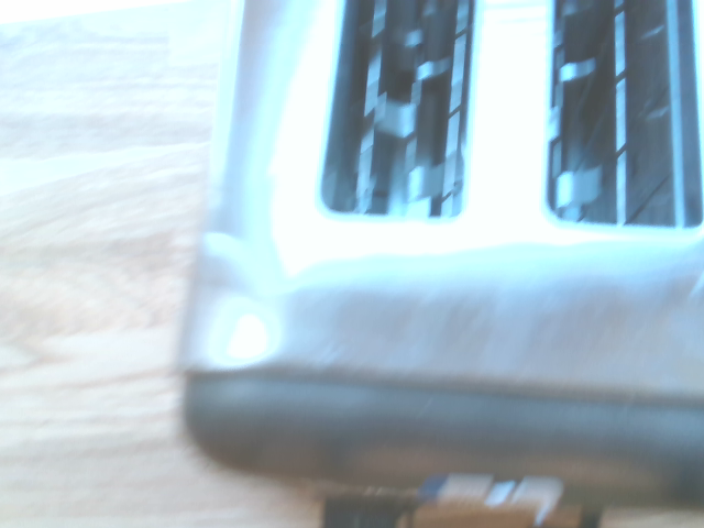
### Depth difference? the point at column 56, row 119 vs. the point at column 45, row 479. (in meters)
0.054

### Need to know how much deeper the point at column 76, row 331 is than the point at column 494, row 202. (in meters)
0.186

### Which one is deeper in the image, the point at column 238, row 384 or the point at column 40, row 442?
point at column 40, row 442

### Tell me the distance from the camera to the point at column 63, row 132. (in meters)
0.373

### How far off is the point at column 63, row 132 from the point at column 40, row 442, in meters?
0.166

